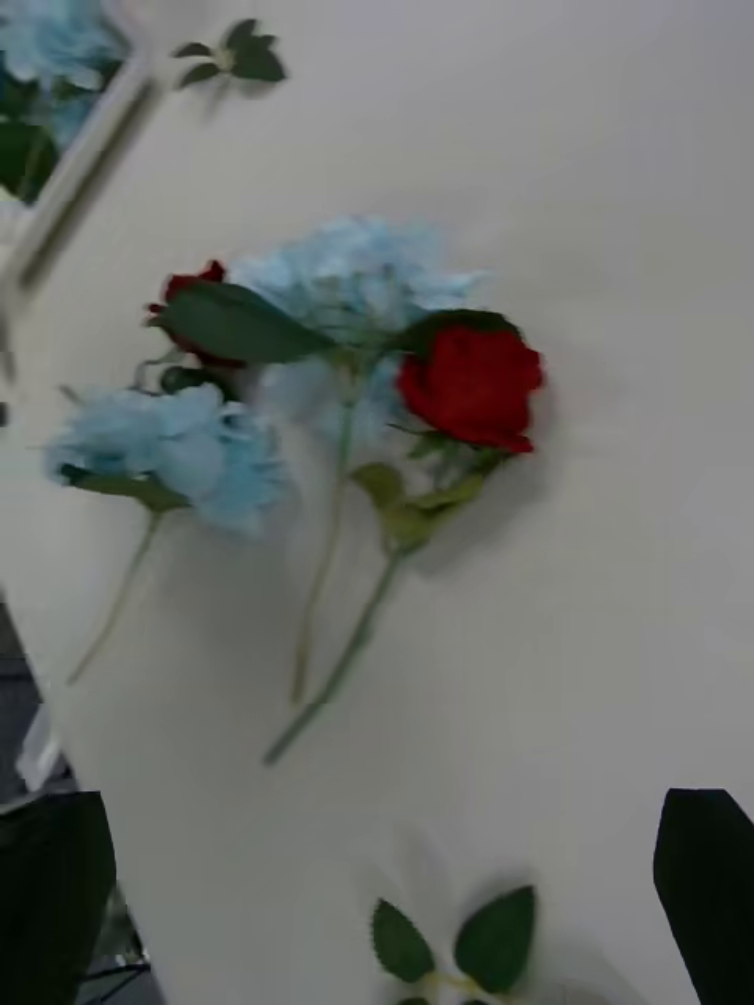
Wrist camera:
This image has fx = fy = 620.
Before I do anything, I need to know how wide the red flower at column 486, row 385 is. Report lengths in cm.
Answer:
7.7
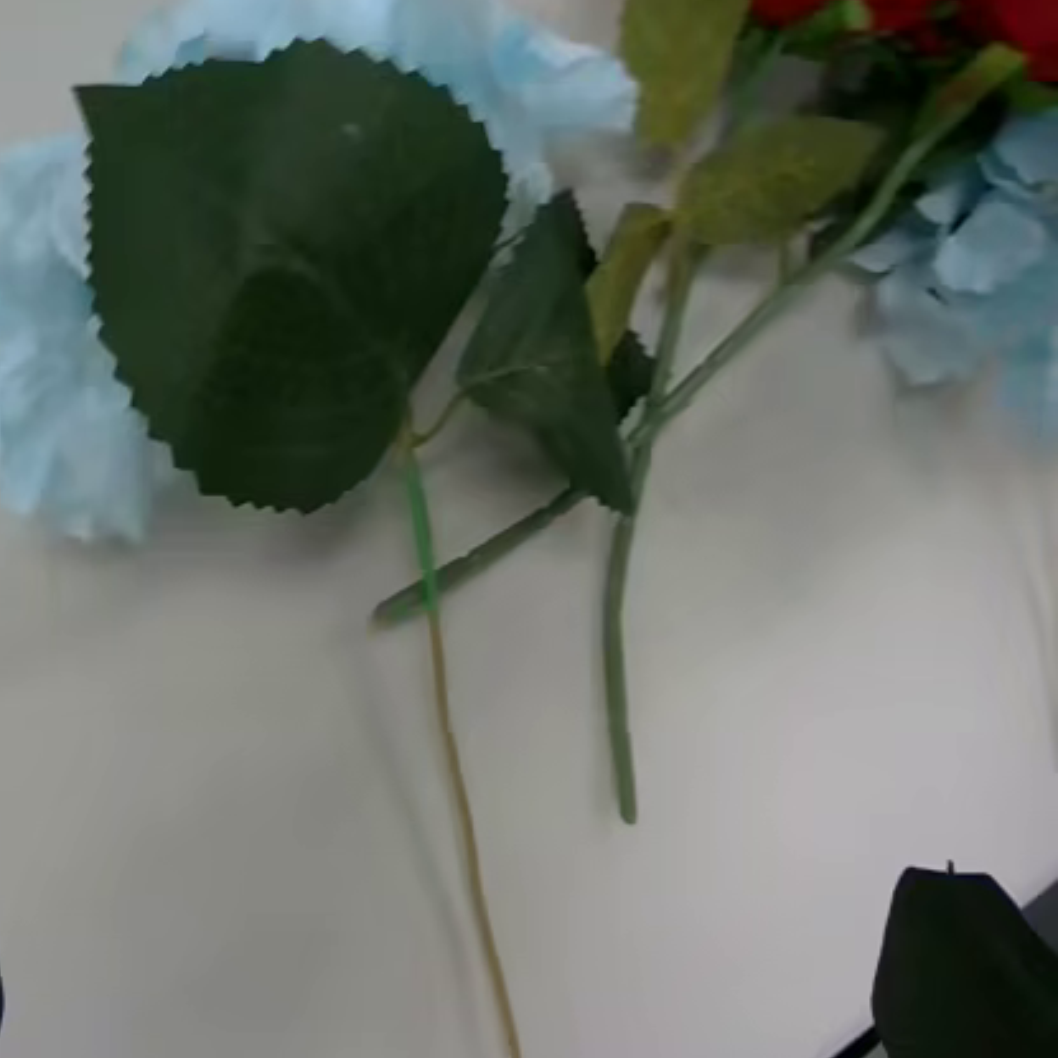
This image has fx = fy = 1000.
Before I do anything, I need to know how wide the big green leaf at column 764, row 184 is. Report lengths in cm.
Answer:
3.1
